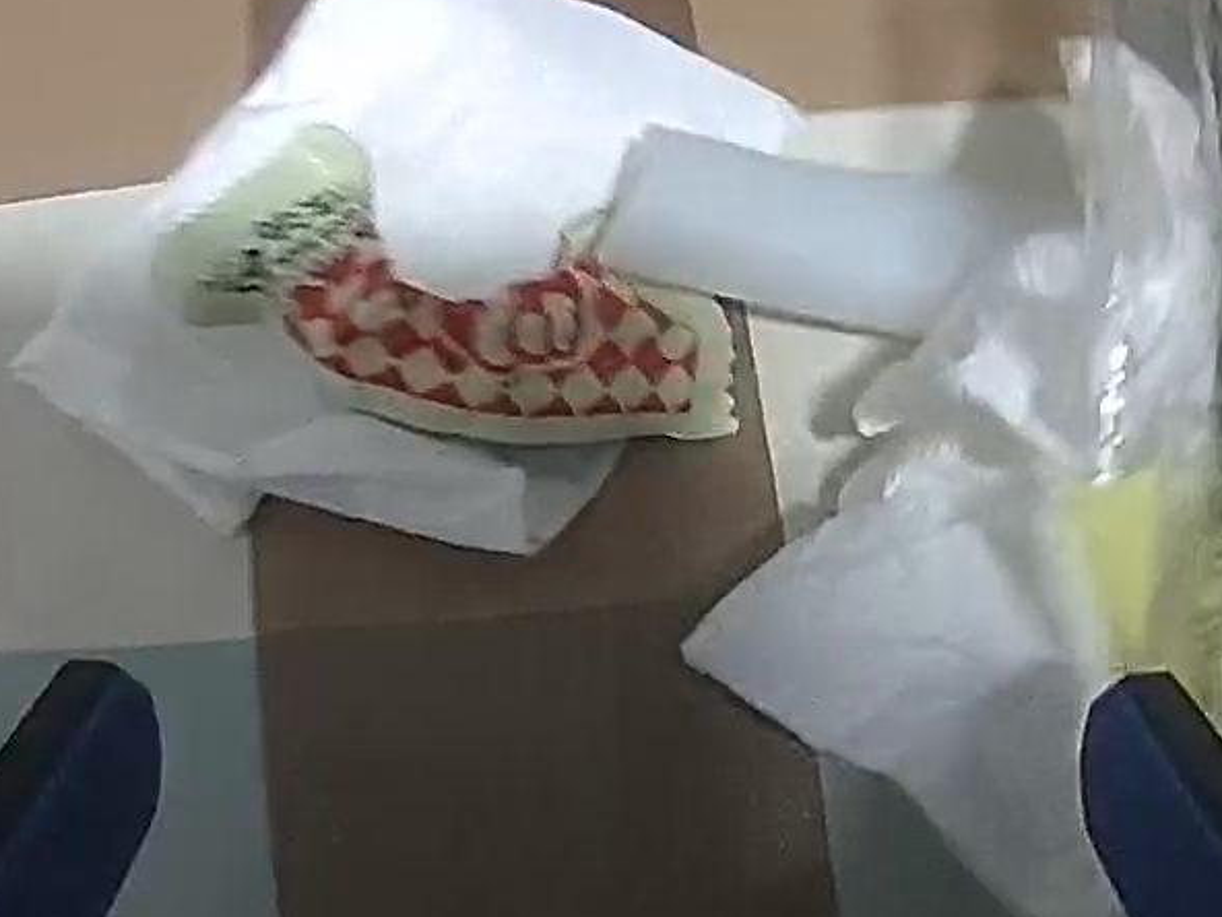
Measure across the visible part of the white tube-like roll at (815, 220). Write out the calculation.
Physical span ≈ 1.9 cm
Endpoints: (800, 316), (825, 165)
Span in pixels = √((825 − 800)² + (316 − 165)²) = 153 px
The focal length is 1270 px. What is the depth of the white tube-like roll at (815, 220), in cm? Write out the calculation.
Distance = focal length × physical span ÷ span in pixels = 1270 × 1.9 ÷ 153 = 15.8 cm
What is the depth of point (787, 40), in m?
0.172
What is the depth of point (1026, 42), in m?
0.173
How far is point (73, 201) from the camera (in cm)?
16.2
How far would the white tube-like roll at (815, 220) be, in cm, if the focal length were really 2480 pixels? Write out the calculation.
Distance = focal length × physical span ÷ span in pixels = 2480 × 1.9 ÷ 153 = 30.8 cm
